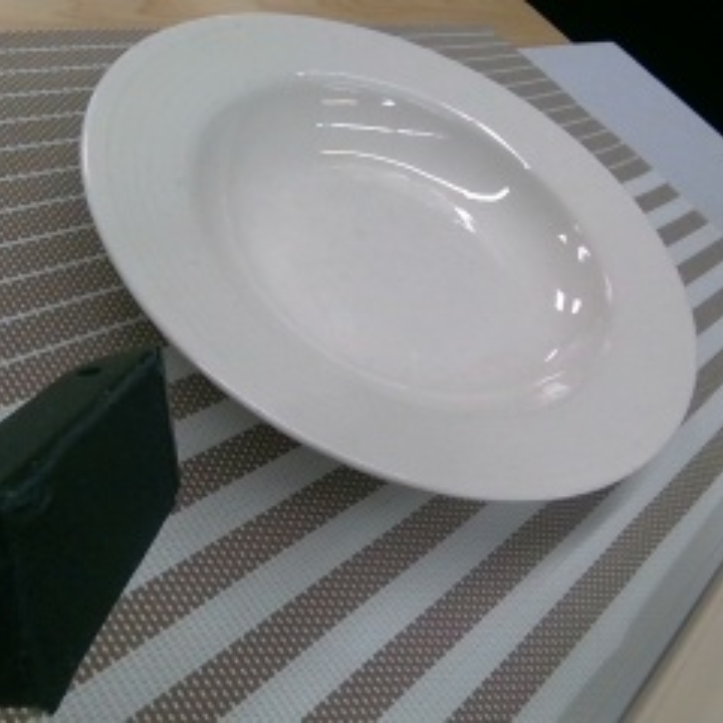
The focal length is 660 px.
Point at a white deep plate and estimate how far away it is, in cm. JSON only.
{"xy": [384, 251], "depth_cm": 24.5}
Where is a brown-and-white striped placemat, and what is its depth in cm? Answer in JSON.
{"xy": [341, 597], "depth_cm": 16.6}
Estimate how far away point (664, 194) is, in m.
0.38
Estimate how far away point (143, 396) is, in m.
0.08
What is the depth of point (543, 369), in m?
0.23
